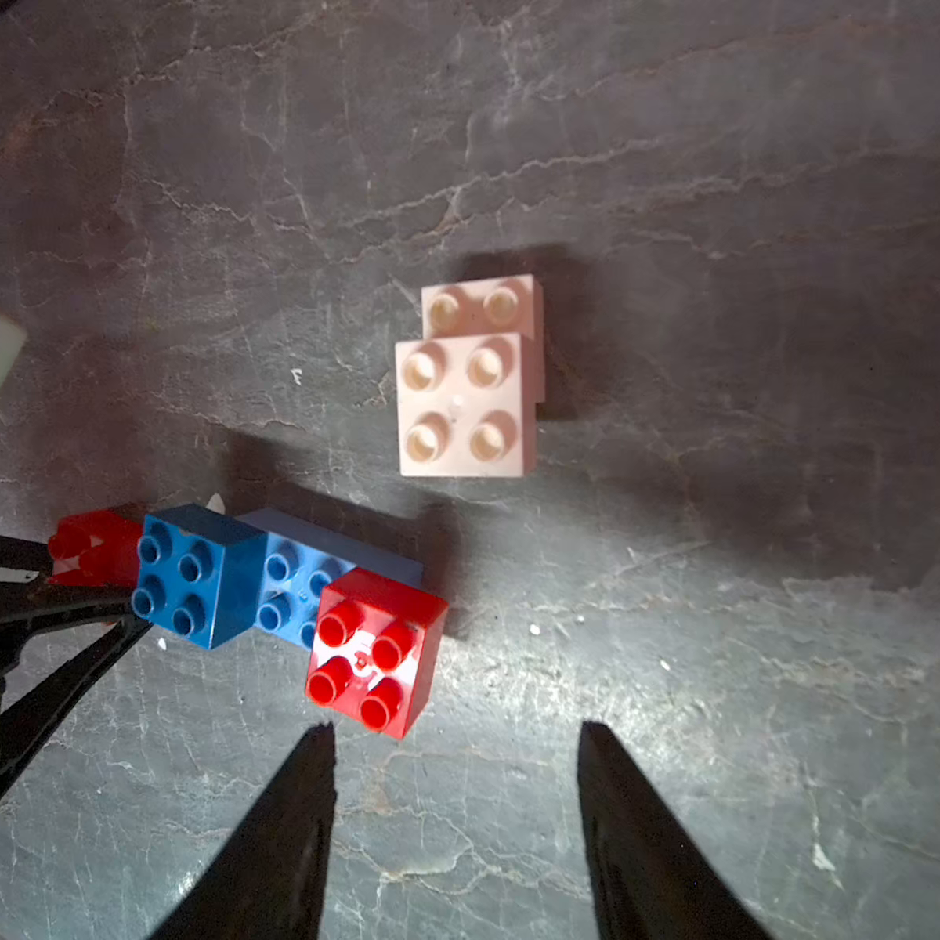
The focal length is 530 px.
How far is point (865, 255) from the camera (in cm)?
13.1
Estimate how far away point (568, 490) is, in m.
0.160
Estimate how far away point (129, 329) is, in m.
0.208
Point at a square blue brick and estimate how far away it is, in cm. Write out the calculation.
Position in the image: (200, 550)
Edge pixels: (141, 563), (259, 589)
Size in the image = √((259 - 141)² + (589 - 563)²) = 121 px
True size ≈ 3.5 cm
Depth = focal length · true size / size in the image = 530 · 3.5 / 121 = 15.3 cm
